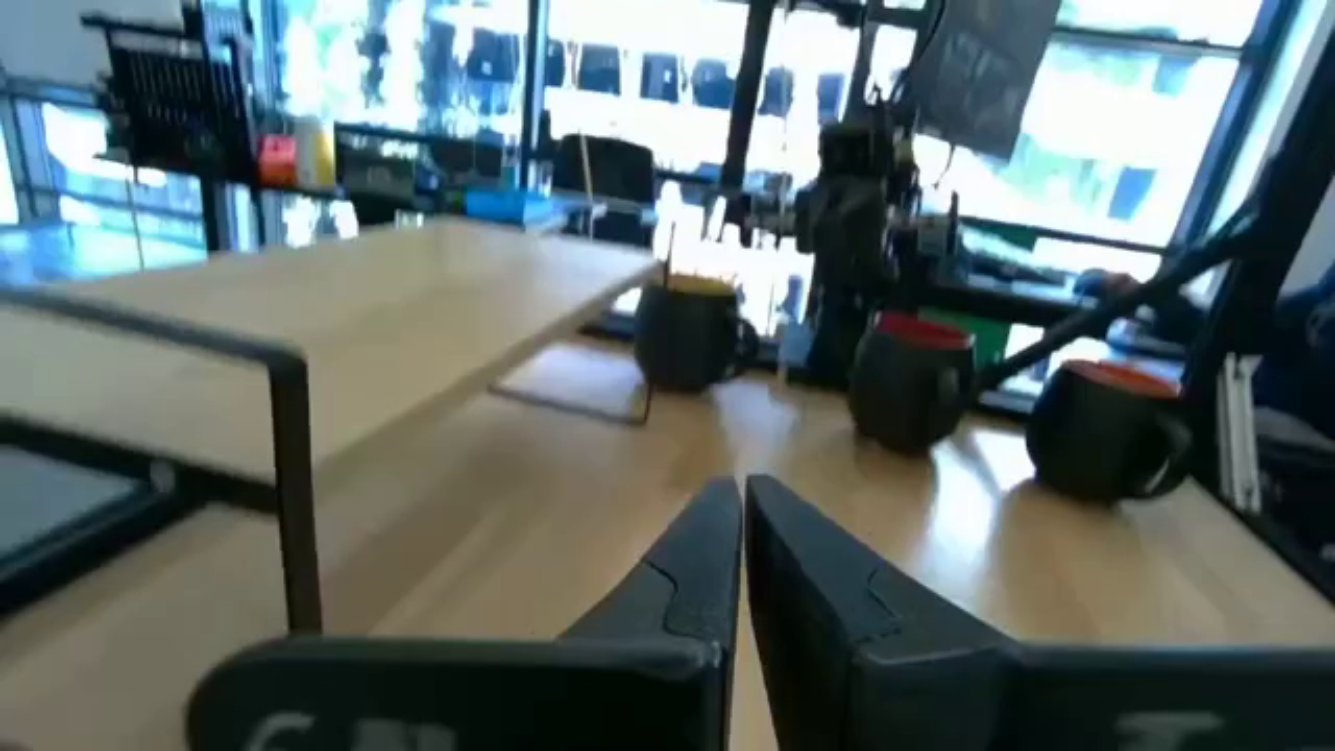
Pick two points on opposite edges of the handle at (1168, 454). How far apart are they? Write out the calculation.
Actual size ≈ 6.2 cm
Opposite edges: (1157, 495), (1179, 419)
Size in the image = √((1179 - 1157)² + (495 - 419)²) = 79 px
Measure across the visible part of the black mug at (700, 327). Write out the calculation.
Actual size ≈ 10.9 cm
Opposite edges: (634, 356), (737, 311)
Size in the image = √((737 - 634)² + (356 - 311)²) = 112 px
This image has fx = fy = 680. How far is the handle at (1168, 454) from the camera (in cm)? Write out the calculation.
Distance from the camera = focal length × actual size / size in the image = 680 × 6.2 / 79 = 53.4 cm
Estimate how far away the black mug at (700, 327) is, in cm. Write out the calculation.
Distance from the camera = focal length × actual size / size in the image = 680 × 10.9 / 112 = 66.2 cm
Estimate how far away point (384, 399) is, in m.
0.215
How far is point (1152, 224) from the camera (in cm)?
289.8
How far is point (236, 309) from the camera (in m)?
0.276
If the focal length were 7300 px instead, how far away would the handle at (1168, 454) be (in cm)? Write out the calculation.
Distance from the camera = focal length × actual size / size in the image = 7300 × 6.2 / 79 = 572.9 cm
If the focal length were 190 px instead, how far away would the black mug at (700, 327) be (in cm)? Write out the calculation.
Distance from the camera = focal length × actual size / size in the image = 190 × 10.9 / 112 = 18.5 cm
